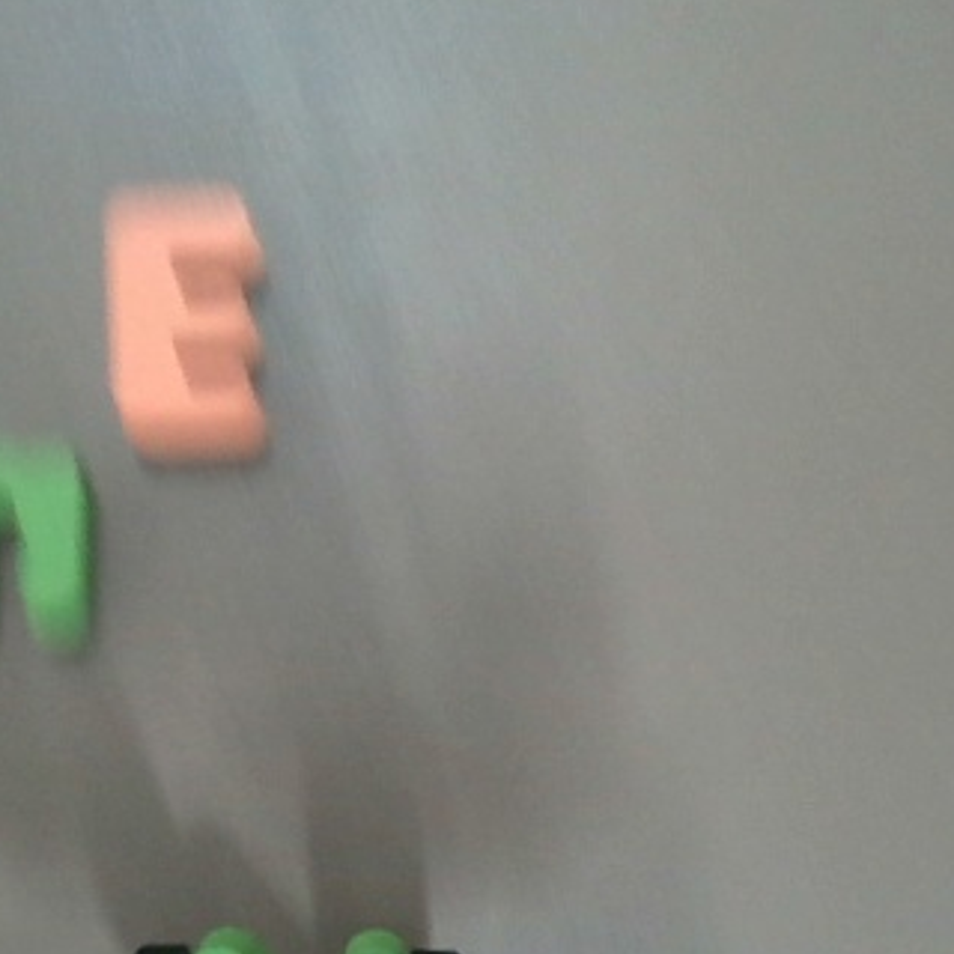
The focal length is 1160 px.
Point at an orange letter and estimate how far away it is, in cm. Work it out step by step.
Location: (186, 251)
Edges: (182, 188), (191, 463)
Size in the image = sqrt((191 - 182)**2 + (463 - 188)**2) = 275 px
True size ~ 3.9 cm
Distance from the camera = focal length * true size / size in the image = 1160 * 3.9 / 275 = 16.5 cm
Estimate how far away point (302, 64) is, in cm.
16.4
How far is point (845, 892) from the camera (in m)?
0.17
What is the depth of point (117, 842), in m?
0.17
